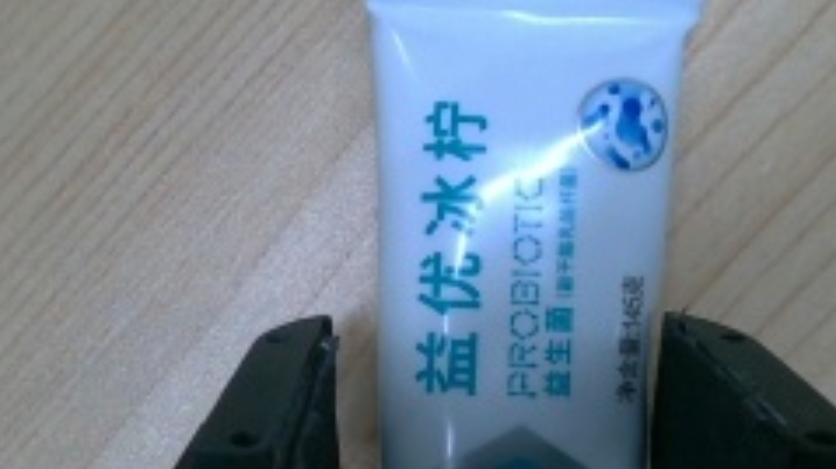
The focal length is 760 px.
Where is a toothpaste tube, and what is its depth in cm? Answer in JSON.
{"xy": [526, 57], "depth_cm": 10.0}
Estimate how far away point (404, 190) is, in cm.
10.0
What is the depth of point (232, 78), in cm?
11.5
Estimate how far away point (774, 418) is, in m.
0.07
